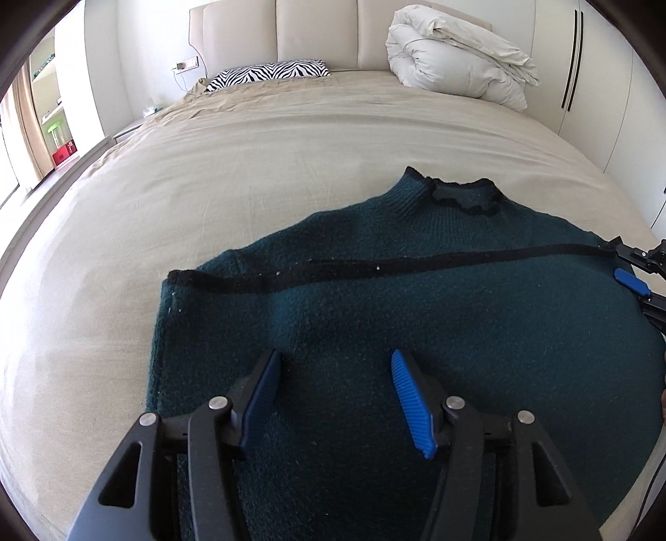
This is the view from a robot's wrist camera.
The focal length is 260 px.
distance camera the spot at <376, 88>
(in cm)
70.0 centimetres.

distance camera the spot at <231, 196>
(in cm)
21.6 centimetres.

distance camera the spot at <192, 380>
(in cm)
10.3 centimetres.

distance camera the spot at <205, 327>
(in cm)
12.1 centimetres.

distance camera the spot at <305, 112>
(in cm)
41.2 centimetres.

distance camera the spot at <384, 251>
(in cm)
15.9 centimetres.

